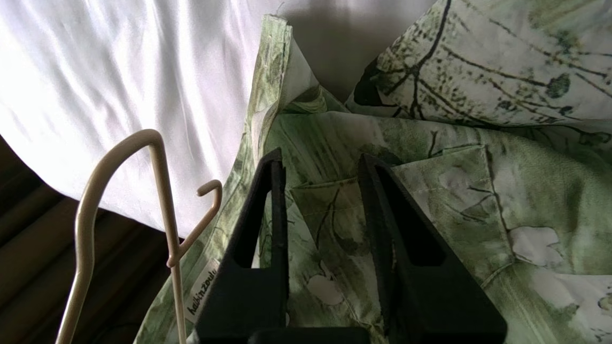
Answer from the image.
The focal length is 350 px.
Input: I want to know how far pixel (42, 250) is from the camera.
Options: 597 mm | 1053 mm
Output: 1053 mm
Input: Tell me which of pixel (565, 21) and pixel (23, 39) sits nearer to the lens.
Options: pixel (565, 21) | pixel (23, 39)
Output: pixel (565, 21)
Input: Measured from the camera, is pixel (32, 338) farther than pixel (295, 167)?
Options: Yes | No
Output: Yes
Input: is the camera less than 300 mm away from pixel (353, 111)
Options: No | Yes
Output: Yes
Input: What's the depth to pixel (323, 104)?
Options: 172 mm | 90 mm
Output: 172 mm
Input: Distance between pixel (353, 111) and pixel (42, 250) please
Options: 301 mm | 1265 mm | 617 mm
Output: 1265 mm
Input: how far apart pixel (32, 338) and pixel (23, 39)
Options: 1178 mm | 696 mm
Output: 1178 mm
